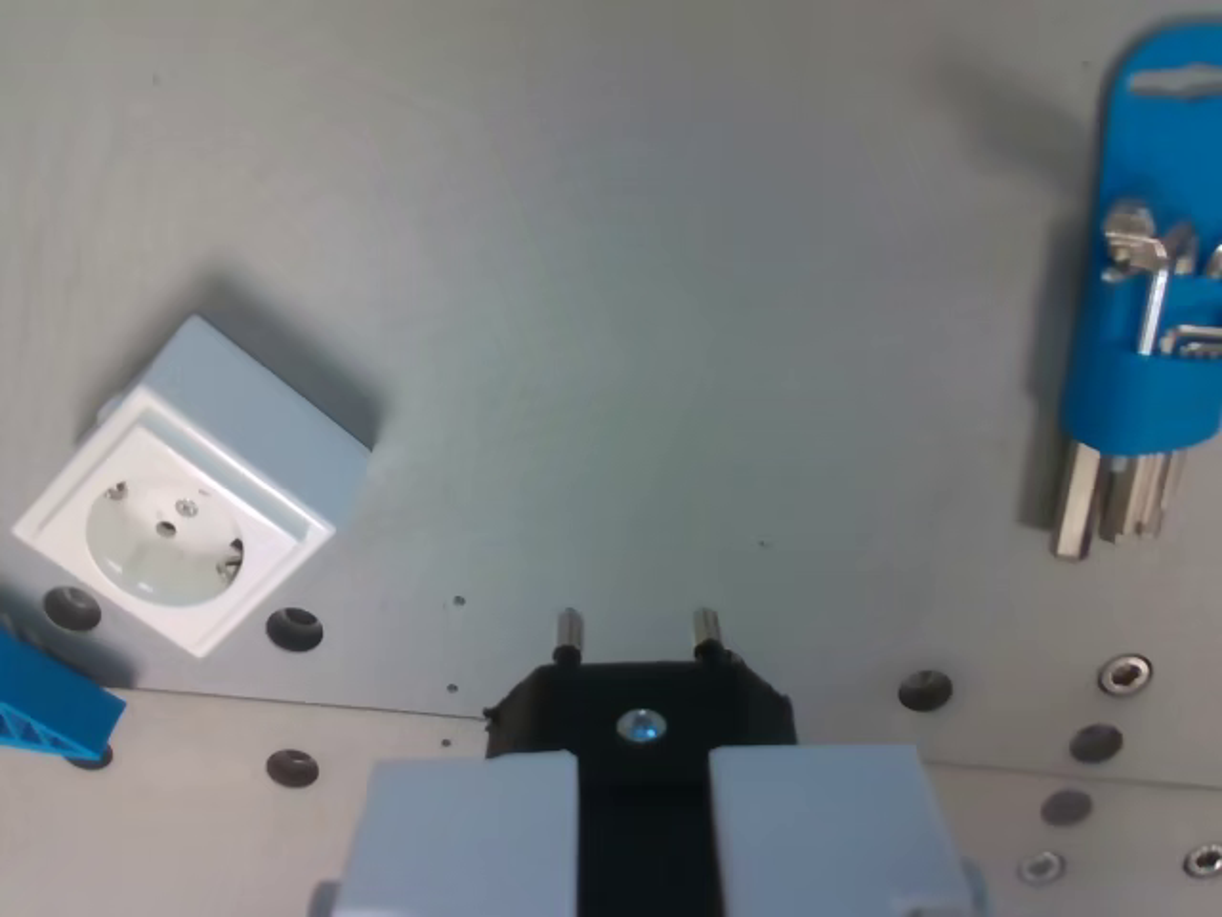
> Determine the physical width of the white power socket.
5.9 cm.
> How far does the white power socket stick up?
5.1 cm.
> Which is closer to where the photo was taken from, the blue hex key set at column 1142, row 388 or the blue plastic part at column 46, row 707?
The blue hex key set.
